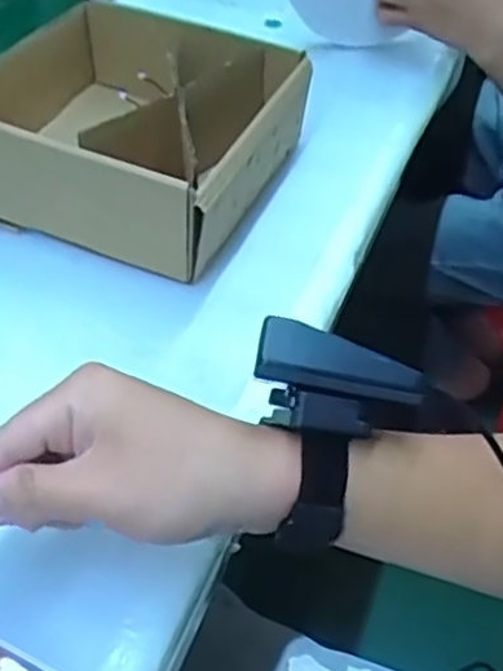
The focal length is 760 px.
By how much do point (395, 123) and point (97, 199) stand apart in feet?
0.936

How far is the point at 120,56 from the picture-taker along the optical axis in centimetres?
61.2

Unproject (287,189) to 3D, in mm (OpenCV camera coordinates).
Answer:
(26, -106, 553)

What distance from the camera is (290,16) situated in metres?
0.716

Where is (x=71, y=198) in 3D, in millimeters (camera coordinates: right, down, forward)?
(-109, -83, 466)

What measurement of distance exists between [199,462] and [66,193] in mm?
233

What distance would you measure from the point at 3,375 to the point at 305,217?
8.91 inches

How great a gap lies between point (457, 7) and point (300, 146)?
198mm

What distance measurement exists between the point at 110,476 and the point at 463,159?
0.857 meters

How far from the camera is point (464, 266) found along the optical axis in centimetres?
87.3

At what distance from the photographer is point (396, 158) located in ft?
1.933

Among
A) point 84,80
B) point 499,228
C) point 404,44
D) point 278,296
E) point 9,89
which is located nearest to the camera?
point 278,296

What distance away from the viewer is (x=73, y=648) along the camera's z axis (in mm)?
319

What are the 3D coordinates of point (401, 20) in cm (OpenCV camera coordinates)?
(13.3, -28.0, 67.7)

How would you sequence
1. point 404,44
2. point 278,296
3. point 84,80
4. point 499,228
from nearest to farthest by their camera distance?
1. point 278,296
2. point 84,80
3. point 404,44
4. point 499,228

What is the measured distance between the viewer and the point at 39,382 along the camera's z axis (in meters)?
0.438

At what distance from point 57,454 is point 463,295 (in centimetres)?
70.1

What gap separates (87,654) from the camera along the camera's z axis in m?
0.320

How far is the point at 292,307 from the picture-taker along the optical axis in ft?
1.572

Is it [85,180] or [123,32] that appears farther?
[123,32]

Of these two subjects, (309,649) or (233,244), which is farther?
(309,649)

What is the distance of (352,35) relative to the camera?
0.687 m
